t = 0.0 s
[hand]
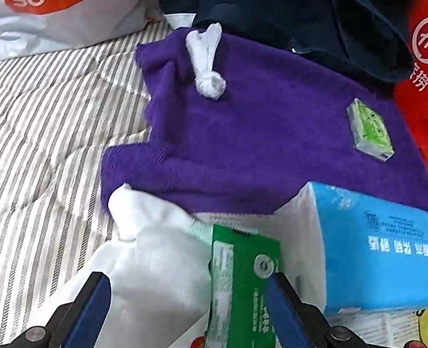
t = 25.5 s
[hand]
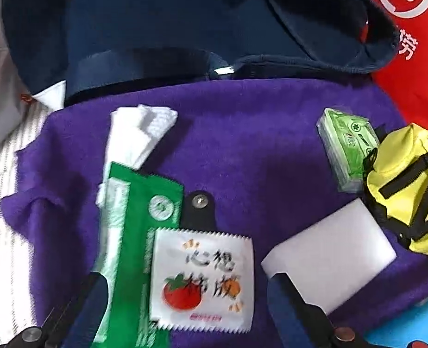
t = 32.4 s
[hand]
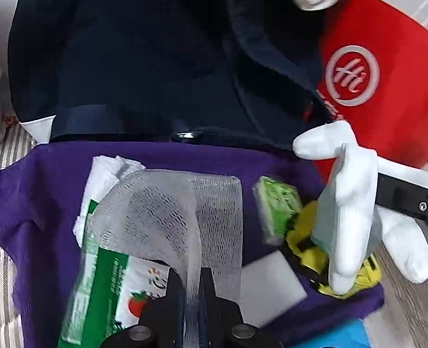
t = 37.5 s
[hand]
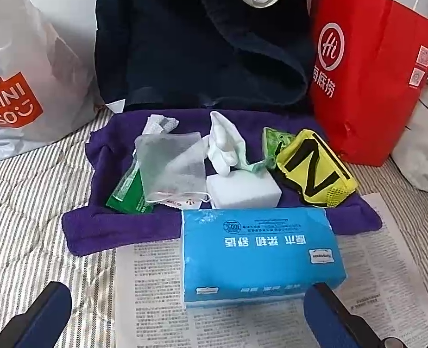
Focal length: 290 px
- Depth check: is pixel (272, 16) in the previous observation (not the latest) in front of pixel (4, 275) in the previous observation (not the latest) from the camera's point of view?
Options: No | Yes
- No
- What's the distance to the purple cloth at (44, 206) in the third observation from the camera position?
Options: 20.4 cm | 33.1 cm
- 20.4 cm
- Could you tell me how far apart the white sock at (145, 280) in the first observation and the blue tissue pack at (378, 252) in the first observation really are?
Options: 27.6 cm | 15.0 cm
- 15.0 cm
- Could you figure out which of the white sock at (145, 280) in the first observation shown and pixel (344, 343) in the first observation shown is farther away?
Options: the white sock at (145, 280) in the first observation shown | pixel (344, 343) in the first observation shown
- the white sock at (145, 280) in the first observation shown
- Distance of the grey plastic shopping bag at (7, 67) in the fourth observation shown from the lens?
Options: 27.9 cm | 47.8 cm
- 27.9 cm
